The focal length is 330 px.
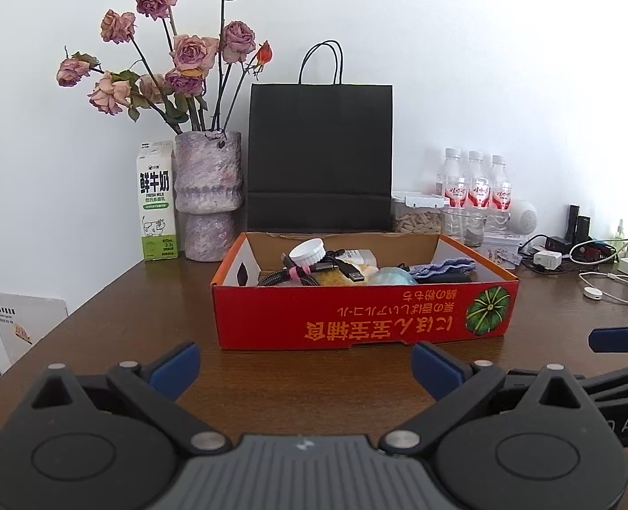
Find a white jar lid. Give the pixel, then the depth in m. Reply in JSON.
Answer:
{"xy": [307, 252], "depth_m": 0.365}

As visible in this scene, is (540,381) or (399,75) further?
(399,75)

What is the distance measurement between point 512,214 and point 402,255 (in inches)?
13.17

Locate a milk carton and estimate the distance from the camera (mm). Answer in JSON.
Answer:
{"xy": [156, 200], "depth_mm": 572}

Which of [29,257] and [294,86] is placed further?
[29,257]

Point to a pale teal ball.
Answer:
(391,276)

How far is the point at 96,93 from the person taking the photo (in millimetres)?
386

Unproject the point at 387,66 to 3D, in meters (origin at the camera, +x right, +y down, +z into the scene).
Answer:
(0.155, -0.396, 0.604)

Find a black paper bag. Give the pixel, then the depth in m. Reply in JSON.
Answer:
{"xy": [320, 156], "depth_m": 0.553}

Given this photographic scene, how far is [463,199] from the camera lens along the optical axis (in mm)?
629

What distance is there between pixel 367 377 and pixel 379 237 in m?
0.283

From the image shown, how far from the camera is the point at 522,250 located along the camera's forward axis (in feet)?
2.171

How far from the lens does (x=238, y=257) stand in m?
0.418

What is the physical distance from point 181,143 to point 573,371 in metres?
0.657

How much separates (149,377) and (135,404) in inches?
1.01

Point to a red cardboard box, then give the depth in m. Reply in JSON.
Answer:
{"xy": [367, 316], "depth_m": 0.309}

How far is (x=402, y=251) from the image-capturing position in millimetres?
529

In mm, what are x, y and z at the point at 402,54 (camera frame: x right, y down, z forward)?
(189, -427, 597)

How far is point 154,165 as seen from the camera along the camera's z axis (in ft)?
1.822

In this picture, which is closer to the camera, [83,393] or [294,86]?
[83,393]

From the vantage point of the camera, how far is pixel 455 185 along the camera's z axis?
2.047 ft

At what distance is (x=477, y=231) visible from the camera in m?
0.530

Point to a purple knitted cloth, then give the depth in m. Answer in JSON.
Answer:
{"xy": [443, 269], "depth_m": 0.352}
